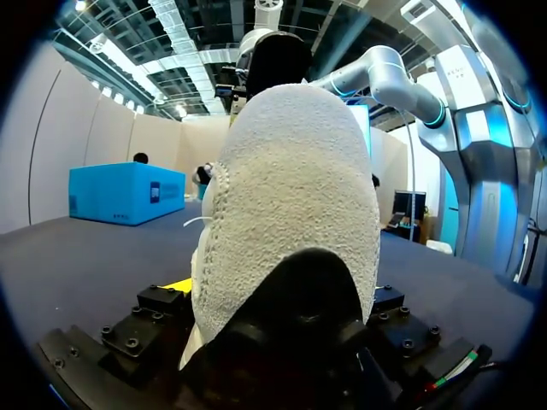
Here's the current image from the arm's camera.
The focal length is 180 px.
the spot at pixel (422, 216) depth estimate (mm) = 1699
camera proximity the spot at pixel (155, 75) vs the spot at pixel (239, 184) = spot at pixel (239, 184)
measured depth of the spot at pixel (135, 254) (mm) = 186
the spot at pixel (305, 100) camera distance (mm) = 69
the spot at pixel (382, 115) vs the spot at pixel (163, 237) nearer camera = spot at pixel (163, 237)
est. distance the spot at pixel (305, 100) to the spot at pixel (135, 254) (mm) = 254
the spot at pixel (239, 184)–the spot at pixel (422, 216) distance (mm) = 2519
